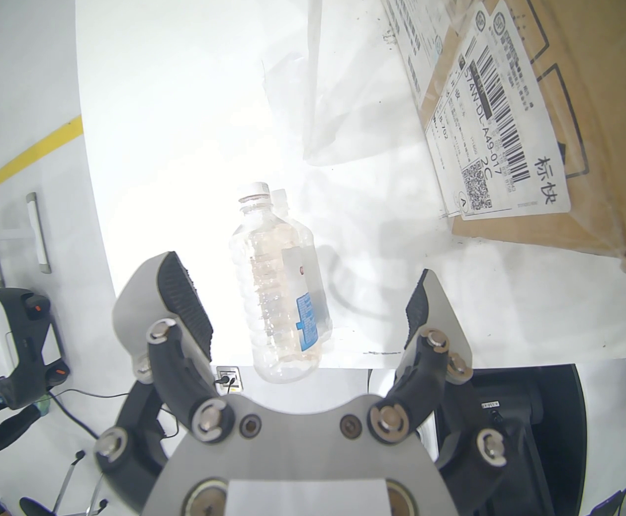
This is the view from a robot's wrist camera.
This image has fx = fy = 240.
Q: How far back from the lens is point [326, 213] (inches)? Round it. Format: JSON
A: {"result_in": 9}
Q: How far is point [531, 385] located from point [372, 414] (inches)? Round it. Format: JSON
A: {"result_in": 29}
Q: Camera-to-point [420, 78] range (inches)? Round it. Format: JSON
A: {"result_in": 6}
